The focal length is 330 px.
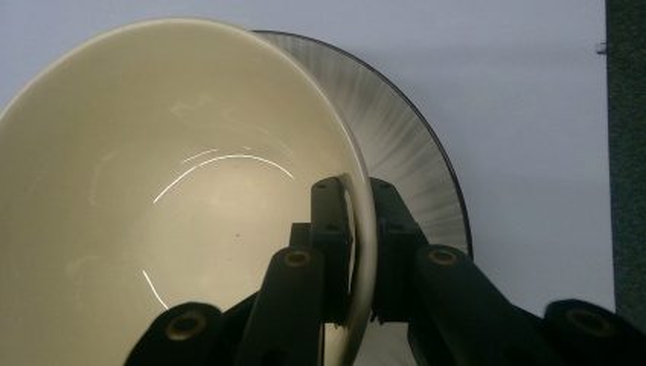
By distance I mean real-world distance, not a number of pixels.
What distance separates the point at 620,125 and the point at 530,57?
0.98 metres

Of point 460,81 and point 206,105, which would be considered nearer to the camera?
point 206,105

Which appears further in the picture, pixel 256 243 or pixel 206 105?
pixel 256 243

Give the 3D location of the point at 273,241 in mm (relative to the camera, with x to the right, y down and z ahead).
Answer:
(-20, 24, 138)

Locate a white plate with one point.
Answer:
[412, 153]

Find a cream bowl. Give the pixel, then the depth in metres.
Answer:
[175,191], 0.142 metres

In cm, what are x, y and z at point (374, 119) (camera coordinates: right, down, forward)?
(2.1, -2.5, 13.3)

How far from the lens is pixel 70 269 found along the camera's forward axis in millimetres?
117

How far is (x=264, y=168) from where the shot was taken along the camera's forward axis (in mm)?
136

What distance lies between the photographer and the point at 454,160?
14.5 cm

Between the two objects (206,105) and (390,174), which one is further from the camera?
(390,174)

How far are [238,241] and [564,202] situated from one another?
0.445ft

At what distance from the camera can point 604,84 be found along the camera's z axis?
0.460 ft

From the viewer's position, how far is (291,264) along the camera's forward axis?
0.07 meters

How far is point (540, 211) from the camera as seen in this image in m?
0.14

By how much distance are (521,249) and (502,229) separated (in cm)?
1.1

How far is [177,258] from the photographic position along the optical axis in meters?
0.14

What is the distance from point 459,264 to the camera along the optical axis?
0.07 meters

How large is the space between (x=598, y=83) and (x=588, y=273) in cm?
8.0
